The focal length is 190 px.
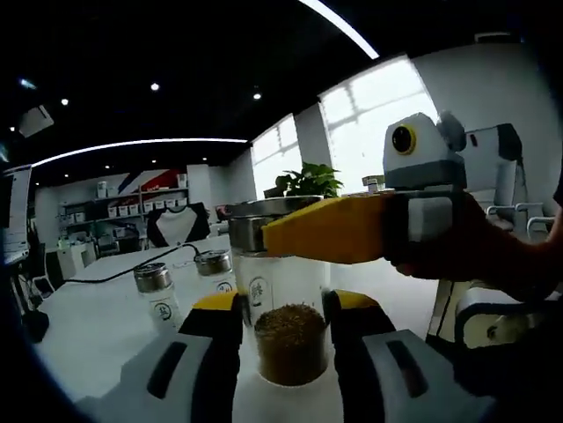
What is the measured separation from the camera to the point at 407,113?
1705 millimetres

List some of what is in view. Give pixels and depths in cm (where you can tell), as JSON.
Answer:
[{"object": "seasoning bottle", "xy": [289, 343], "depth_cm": 7.8}, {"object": "steel lid", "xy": [251, 231], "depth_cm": 8.3}, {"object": "white table", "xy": [92, 330]}]

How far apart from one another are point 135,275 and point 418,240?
0.235 meters

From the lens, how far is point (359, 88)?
2.114 metres

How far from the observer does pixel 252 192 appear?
451.0 centimetres

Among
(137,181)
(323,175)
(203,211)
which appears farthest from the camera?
(137,181)

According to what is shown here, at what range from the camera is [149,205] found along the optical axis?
12.332 feet

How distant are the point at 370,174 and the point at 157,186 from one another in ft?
16.431

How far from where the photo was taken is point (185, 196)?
448.4 centimetres

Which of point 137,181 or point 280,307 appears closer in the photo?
point 280,307

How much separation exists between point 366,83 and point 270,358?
294.0cm

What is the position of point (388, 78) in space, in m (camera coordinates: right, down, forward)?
(1.359, -1.781, 1.741)

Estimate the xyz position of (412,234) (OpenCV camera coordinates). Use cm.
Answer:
(5.3, 1.0, 6.5)

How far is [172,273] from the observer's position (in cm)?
40.4

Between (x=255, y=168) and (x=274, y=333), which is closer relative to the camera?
(x=274, y=333)

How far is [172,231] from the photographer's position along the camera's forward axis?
1.063m

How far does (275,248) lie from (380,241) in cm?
4.0

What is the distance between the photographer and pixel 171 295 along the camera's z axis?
154mm
